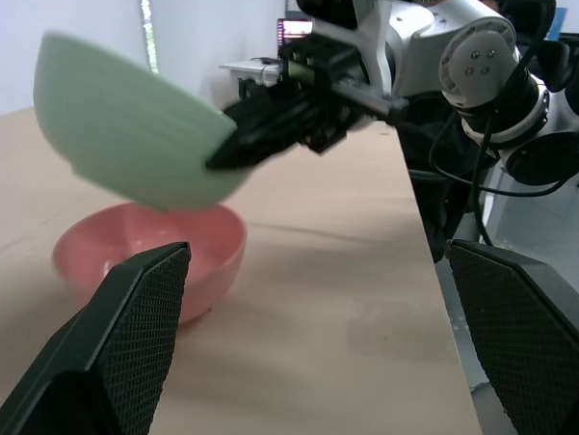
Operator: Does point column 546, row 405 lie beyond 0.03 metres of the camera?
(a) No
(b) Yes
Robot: b
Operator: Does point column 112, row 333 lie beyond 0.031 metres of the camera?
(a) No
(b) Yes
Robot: b
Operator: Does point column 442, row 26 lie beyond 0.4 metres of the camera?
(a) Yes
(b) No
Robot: b
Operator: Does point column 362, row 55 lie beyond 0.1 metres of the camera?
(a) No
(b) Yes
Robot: b
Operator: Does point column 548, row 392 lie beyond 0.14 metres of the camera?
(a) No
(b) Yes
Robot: a
